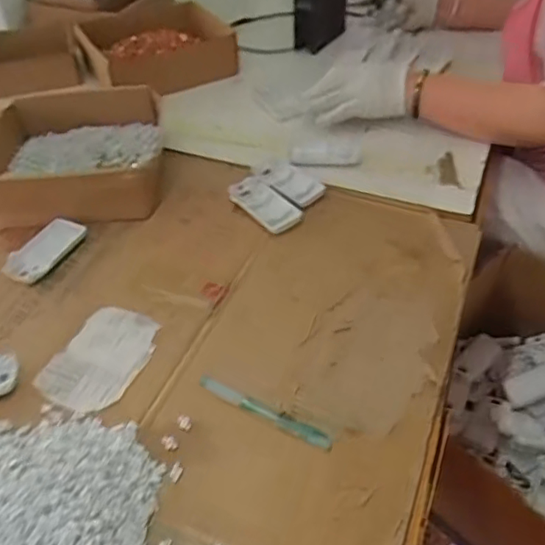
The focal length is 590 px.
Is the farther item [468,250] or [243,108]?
[243,108]

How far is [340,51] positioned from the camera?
3.078ft

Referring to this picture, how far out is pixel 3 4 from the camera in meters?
0.971

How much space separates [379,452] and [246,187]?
1.170 feet

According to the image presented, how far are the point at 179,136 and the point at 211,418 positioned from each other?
42.6cm

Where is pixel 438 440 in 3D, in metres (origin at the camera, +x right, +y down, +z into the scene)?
(0.141, 0.143, 0.496)

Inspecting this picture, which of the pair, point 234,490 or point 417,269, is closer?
point 234,490

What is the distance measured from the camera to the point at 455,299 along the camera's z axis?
1.955 feet

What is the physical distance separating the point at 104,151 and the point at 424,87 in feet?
1.383

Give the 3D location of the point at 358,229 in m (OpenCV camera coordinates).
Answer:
(0.099, -0.049, 0.673)

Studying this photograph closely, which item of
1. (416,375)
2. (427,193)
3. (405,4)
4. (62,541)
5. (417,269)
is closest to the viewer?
(62,541)

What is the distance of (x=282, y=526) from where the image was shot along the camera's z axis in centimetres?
43.8

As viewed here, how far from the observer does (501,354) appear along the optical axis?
2.831 ft

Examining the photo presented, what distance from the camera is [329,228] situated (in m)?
0.664

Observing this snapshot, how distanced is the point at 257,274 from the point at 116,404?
19.8 cm

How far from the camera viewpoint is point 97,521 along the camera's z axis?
1.371ft

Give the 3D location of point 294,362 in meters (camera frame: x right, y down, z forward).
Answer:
(0.021, 0.085, 0.549)

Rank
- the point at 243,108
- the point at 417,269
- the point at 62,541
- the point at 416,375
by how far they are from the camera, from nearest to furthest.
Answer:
1. the point at 62,541
2. the point at 416,375
3. the point at 417,269
4. the point at 243,108

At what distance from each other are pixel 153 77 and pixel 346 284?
19.91 inches

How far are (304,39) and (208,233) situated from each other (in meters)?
0.451

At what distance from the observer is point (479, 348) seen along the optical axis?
883 mm

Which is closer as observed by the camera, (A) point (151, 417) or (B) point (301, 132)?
(A) point (151, 417)

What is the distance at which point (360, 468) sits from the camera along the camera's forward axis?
1.546ft
